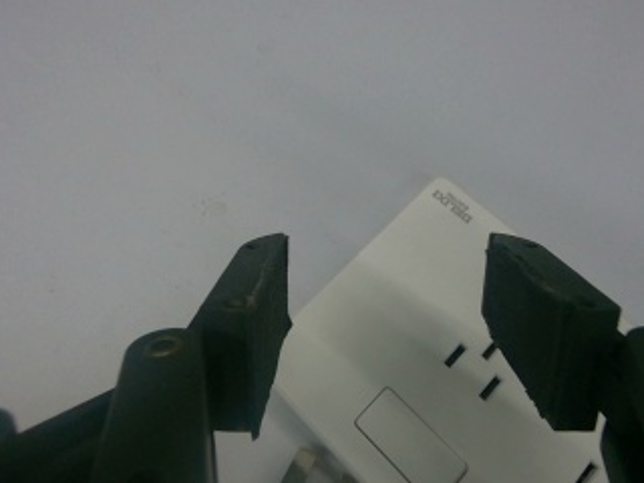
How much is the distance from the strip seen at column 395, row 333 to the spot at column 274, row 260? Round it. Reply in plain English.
Around 5 cm, point to point.

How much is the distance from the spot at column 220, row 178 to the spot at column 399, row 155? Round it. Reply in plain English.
Around 7 cm, point to point.

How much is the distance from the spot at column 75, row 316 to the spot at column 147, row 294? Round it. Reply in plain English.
Around 3 cm, point to point.

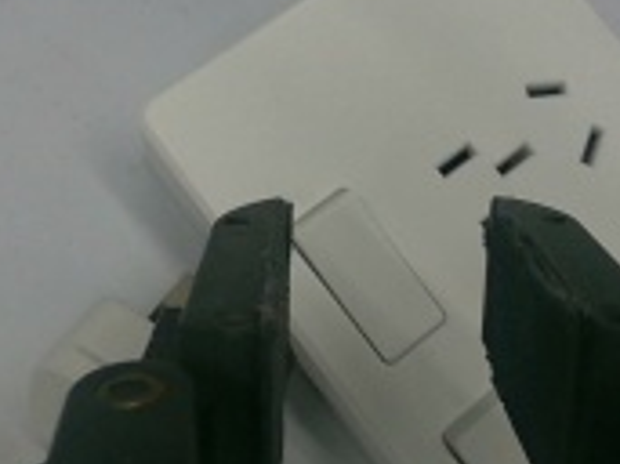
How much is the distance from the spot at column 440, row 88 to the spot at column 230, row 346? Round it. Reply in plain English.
Around 9 cm, point to point.

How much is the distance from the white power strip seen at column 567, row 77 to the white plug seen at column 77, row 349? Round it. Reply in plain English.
Around 10 cm, point to point.

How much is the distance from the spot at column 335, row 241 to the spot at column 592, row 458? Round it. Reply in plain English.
Around 7 cm, point to point.

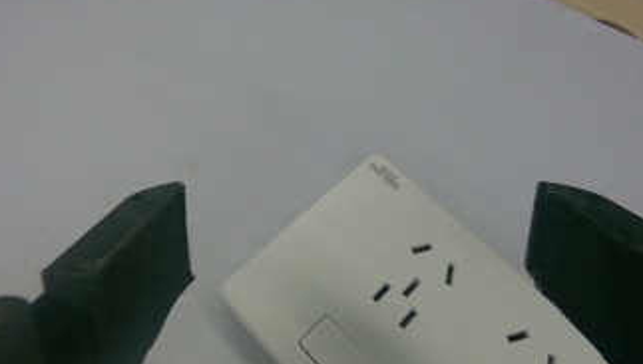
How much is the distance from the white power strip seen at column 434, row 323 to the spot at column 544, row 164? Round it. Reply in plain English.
Around 11 cm, point to point.

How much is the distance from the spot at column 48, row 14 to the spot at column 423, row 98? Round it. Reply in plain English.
Around 21 cm, point to point.

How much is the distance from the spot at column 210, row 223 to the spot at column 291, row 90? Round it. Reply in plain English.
Around 8 cm, point to point.

